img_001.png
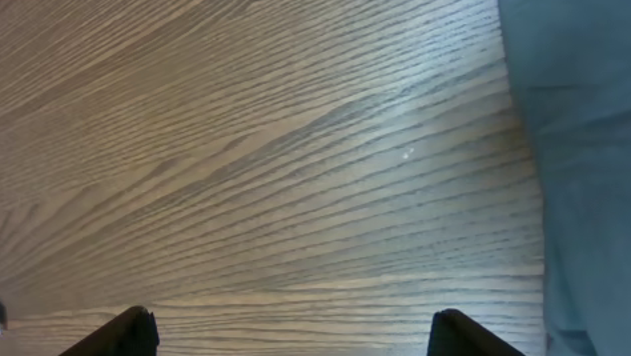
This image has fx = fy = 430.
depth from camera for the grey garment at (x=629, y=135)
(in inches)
8.4
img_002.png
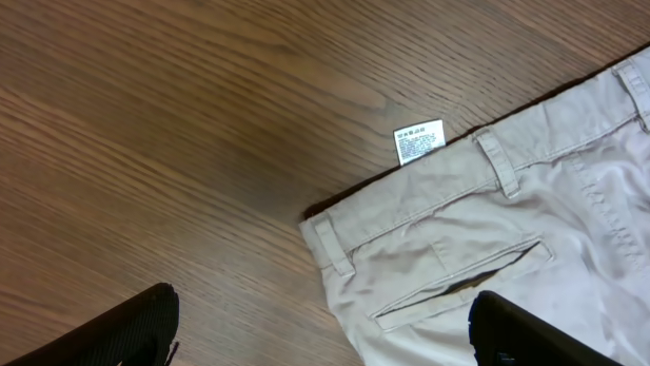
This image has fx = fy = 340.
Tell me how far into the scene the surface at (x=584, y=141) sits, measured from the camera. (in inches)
10.1
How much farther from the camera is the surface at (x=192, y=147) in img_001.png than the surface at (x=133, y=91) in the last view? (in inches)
3.1
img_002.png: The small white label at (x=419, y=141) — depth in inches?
10.2
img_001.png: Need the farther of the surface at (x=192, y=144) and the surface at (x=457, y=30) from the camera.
surface at (x=192, y=144)
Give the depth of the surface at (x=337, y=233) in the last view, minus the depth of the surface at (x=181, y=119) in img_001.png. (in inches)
-2.1
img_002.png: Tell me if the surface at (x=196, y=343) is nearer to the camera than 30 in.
yes
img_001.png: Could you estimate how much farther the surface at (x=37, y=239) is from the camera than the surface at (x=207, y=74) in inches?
4.8
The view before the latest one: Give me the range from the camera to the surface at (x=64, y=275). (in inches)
16.9
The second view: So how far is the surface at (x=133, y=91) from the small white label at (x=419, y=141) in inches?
8.6
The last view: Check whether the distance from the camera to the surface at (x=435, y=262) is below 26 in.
yes
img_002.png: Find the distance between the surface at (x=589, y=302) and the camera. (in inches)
11.3
